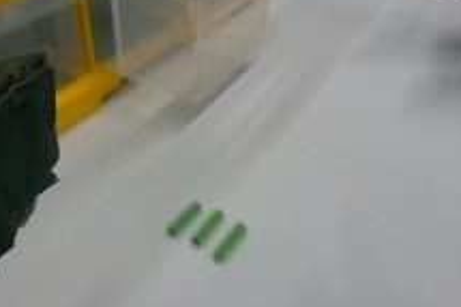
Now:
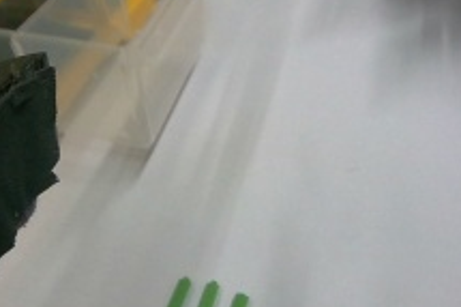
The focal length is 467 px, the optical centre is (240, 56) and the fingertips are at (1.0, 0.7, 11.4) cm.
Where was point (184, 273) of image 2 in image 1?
[197, 199]
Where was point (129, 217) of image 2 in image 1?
[165, 155]
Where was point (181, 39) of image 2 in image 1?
[244, 28]
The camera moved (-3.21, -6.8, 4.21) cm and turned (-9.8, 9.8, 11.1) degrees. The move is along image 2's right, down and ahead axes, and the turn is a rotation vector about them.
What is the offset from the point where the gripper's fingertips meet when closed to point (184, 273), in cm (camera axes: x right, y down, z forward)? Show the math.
Same point in image 1: (197, 199)
Lens distortion: small
With the camera's turn undone = (197, 199) rotated by (9.8, -9.8, -11.1) degrees = (139, 131)
Shift in y = 131 - 273 = -142 px
Pixels from centre = 131 - 56 = 75 px
Depth = (focal length · move down - pixels from centre · move ahead) / shift = (467 · (-6.8) - 75 · 4.21) / (-142) = (-3175.6 - 315.75) / (-142) = -3491.35 / (-142) = 24.6 cm
Right of the camera = (x - centre x) · depth / focal length = (184 - 240) · 24.6 / 467 = -2.9 cm
Down from the camera = (y - centre y) · depth / focal length = (273 - 56) · 24.6 / 467 = 11.4 cm
From the fingertips = (right, down, depth) - fingertips = (-2.9, 11.4, 24.6) - (1.0, 0.7, 11.4) = (-3.9, 10.7, 13.2) cm
Between the fingers? no
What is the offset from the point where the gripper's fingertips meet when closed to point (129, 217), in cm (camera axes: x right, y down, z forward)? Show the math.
Same point in image 1: (165, 155)
Lens distortion: small
With the camera's turn undone = (165, 155) rotated by (9.8, -9.8, -11.1) degrees = (97, 97)
Shift in y = 97 - 217 = -120 px
Pixels from centre = 97 - 56 = 41 px
Depth = (focal length · move down - pixels from centre · move ahead) / shift = (467 · (-6.8) - 41 · 4.21) / (-120) = (-3175.6 - 172.61) / (-120) = -3348.21 / (-120) = 27.9 cm
Right of the camera = (x - centre x) · depth / focal length = (129 - 240) · 27.9 / 467 = -6.6 cm
Down from the camera = (y - centre y) · depth / focal length = (217 - 56) · 27.9 / 467 = 9.6 cm
From the fingertips = (right, down, depth) - fingertips = (-6.6, 9.6, 27.9) - (1.0, 0.7, 11.4) = (-7.6, 8.9, 16.5) cm
Between the fingers? no
